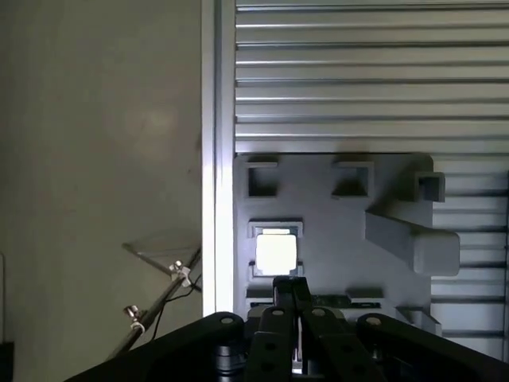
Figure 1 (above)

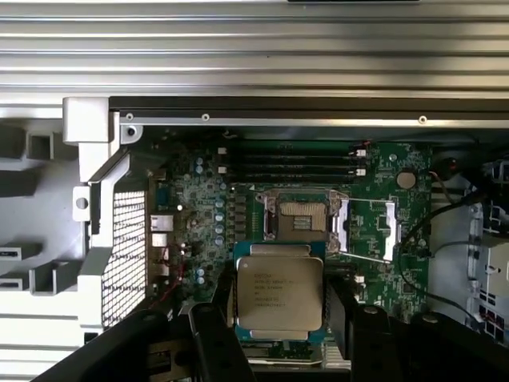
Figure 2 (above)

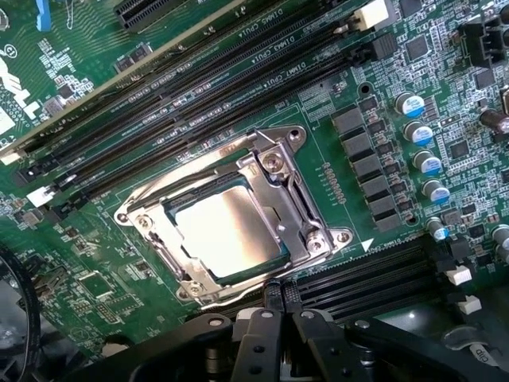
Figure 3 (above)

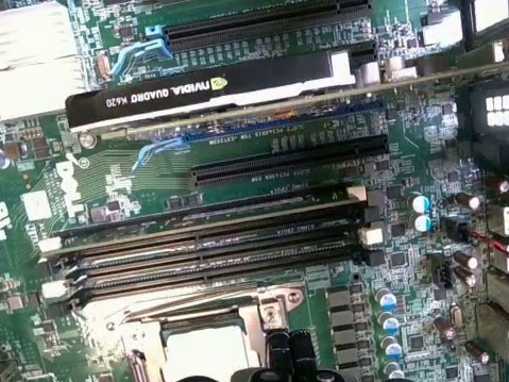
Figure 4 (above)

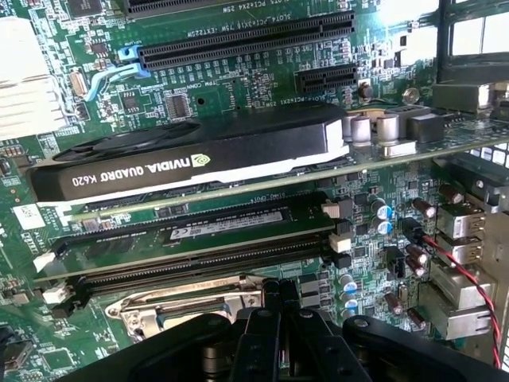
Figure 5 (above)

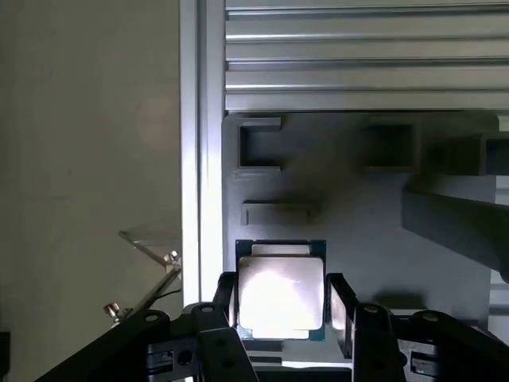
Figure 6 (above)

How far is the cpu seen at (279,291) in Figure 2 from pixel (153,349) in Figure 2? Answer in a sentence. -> They're about 2.5 inches apart.
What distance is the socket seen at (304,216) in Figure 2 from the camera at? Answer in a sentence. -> The camera is 13.7 inches from the socket seen at (304,216) in Figure 2.
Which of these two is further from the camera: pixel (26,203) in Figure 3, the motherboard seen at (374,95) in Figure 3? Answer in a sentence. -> My answer is pixel (26,203) in Figure 3.
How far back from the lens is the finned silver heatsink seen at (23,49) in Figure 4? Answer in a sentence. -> The depth is 7.2 inches.
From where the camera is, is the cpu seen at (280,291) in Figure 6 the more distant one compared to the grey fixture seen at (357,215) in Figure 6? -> nope
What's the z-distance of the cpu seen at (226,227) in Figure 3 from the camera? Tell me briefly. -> 5.8 inches from the camera.
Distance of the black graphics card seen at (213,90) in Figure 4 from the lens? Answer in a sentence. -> I'd say 4.9 inches.
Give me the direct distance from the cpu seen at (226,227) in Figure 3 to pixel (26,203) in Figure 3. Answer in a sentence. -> I get 4.2 inches.
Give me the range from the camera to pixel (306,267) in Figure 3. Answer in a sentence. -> I'd estimate 6.4 inches.
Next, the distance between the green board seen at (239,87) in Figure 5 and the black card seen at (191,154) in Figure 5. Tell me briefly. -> Approximately 2.9 inches.
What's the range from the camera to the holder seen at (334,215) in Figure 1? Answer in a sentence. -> I'd say 13.2 inches.
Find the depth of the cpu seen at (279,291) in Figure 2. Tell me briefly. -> Depth: 5.6 inches.
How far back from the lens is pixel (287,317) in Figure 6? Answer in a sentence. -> It's about 5.5 inches away.
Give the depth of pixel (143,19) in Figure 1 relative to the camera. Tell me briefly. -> Depth: 44.3 inches.
